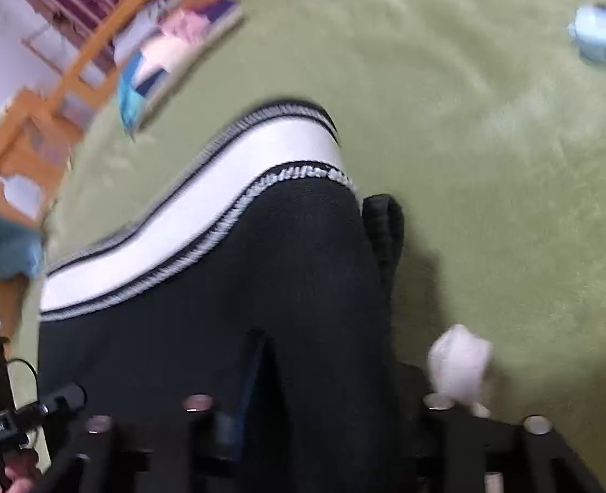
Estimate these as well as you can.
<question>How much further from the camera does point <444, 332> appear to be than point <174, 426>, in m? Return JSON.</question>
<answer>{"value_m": 0.075}</answer>
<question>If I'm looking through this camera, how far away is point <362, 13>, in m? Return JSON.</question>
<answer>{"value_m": 0.338}</answer>
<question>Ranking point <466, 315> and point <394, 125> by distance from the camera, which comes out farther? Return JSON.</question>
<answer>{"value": "point <394, 125>"}</answer>
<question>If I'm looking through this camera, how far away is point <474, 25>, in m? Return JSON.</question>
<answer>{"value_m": 0.224}</answer>
